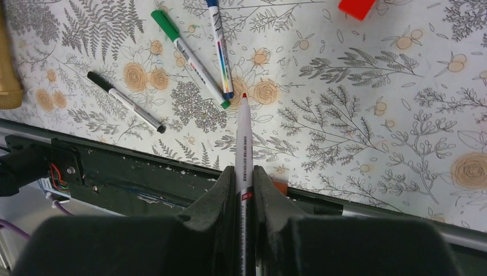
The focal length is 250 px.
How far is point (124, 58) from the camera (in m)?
0.34
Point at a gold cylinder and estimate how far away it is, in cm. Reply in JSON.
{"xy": [11, 87], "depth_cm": 41.1}
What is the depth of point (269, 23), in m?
0.26
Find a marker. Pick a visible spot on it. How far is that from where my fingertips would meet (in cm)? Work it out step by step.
Where the fingertips would meet: pixel (244, 171), depth ≈ 14.9 cm
Marker: pixel (104, 84), depth ≈ 35.9 cm
Forward = object depth - fingertip depth = 35.9 - 14.9 = 21.0 cm
Right of the fingertips ≈ -20.5 cm
Down from the fingertips ≈ -10.0 cm
Straight-line distance = √(forward² + right² + down²) = √(21.0² + (-20.5)² + (-10.0)²) = 31.0 cm
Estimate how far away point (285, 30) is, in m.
0.26
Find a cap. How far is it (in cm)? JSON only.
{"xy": [159, 15], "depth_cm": 28.8}
